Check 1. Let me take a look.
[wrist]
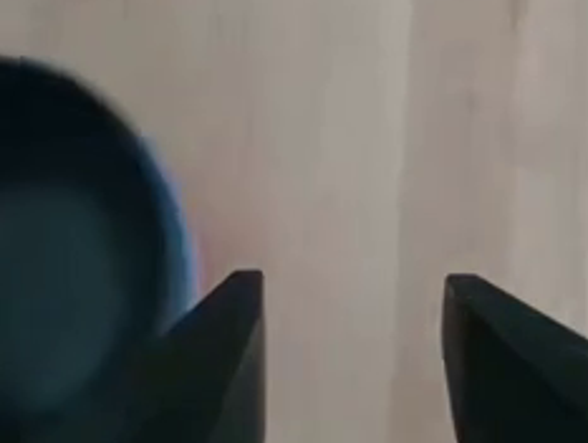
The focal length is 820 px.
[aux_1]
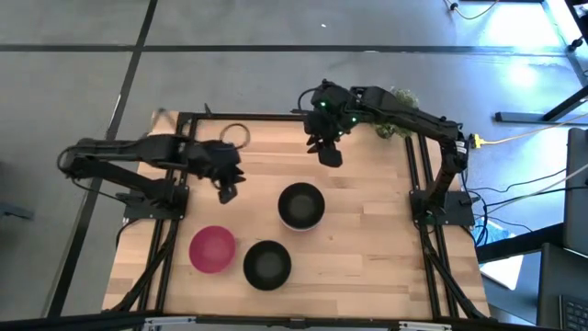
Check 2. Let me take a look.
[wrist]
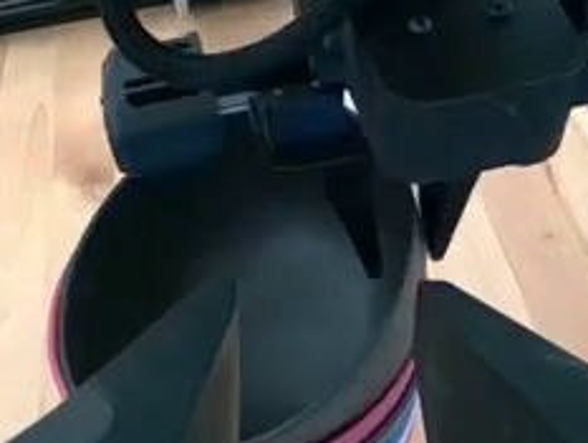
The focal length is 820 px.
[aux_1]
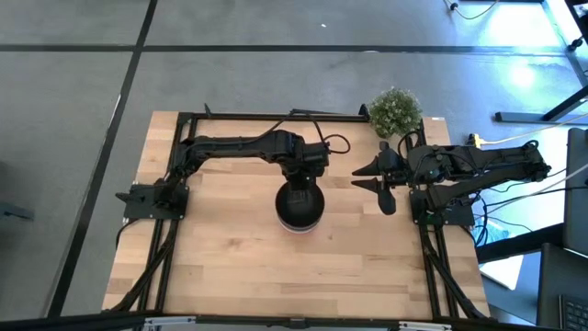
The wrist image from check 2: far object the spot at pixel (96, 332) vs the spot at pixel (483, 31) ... spot at pixel (96, 332)
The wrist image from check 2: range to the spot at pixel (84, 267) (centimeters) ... 33
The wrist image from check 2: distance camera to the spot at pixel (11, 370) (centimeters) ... 48
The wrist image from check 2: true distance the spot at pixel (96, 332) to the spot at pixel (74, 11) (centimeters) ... 46
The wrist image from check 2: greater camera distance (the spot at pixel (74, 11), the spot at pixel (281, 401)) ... spot at pixel (74, 11)
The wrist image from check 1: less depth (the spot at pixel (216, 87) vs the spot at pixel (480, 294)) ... spot at pixel (480, 294)
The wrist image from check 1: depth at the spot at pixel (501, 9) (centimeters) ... 40
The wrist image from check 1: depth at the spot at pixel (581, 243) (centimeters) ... 37
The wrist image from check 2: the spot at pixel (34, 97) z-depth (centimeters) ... 65
